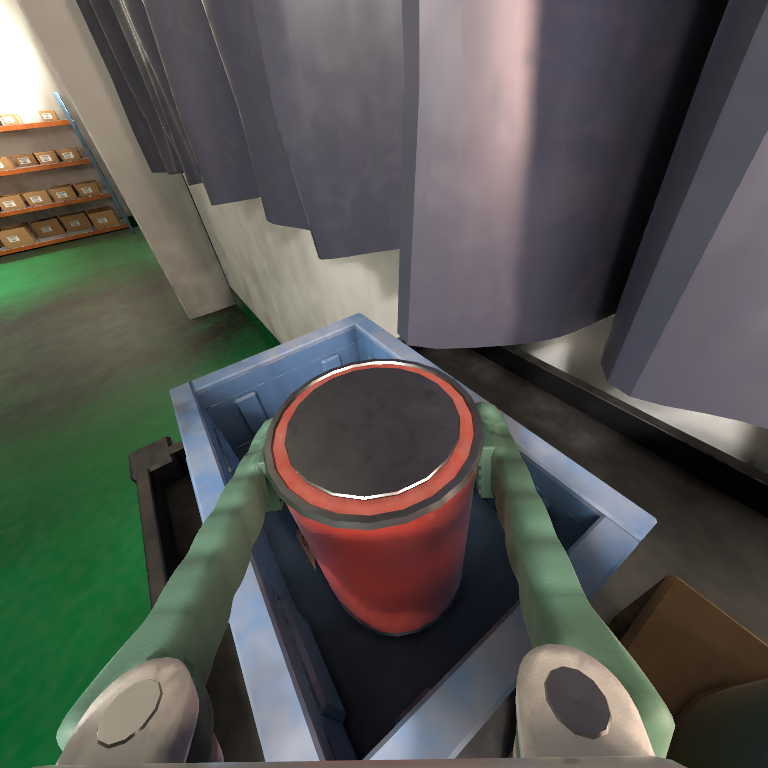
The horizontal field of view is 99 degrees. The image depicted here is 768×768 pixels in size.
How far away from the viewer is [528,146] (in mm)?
167

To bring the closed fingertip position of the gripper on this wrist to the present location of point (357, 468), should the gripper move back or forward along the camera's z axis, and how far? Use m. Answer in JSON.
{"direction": "back", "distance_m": 0.054}

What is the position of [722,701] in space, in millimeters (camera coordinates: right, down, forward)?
(120, 113, 116)

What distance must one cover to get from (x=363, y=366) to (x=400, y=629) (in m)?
0.147

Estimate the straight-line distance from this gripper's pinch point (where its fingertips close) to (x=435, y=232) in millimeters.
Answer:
123

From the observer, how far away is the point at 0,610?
110.1cm

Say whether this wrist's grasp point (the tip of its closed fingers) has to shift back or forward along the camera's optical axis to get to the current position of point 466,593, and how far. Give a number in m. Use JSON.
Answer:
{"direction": "forward", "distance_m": 0.050}

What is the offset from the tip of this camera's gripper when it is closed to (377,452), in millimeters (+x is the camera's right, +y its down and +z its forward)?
(-1, -3, -50)

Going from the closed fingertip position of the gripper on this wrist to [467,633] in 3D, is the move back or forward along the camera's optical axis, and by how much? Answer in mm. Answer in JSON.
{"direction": "forward", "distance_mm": 34}

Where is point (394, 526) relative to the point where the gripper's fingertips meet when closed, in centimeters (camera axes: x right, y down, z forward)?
(0.5, 1.8, -6.6)

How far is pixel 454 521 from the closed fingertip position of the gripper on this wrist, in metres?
0.060

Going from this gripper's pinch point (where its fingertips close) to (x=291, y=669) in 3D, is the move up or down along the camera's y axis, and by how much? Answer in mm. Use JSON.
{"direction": "down", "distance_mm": 91}

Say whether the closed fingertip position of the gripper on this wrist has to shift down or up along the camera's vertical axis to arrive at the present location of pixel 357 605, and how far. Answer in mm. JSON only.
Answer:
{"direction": "down", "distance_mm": 84}

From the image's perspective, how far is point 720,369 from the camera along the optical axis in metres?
0.144

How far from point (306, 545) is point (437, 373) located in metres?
0.111

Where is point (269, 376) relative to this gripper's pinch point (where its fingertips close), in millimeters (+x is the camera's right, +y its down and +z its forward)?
(-110, -37, 146)

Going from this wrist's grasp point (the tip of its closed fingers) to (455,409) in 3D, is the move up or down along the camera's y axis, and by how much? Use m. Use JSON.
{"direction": "up", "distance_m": 0.018}

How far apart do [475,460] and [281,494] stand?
0.232ft

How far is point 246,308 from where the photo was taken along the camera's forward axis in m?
2.385

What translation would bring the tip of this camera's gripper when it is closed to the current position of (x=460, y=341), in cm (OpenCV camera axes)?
(5.7, -6.0, 6.1)
